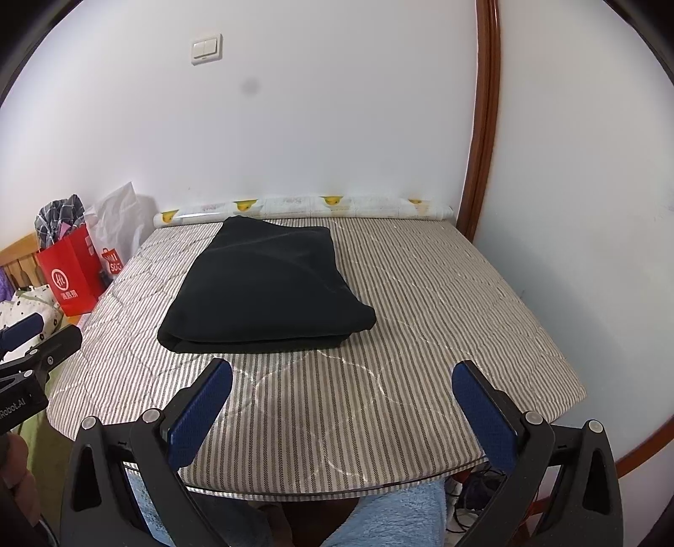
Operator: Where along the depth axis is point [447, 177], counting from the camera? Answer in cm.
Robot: 73.2 centimetres.
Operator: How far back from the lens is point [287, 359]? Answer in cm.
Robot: 34.9 centimetres.
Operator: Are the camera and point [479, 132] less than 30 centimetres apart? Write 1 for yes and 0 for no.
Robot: 0
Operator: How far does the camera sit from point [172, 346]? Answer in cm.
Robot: 31.8 centimetres.
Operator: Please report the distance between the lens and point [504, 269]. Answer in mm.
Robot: 672 millimetres.
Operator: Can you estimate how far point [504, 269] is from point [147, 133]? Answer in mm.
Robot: 1162 millimetres.
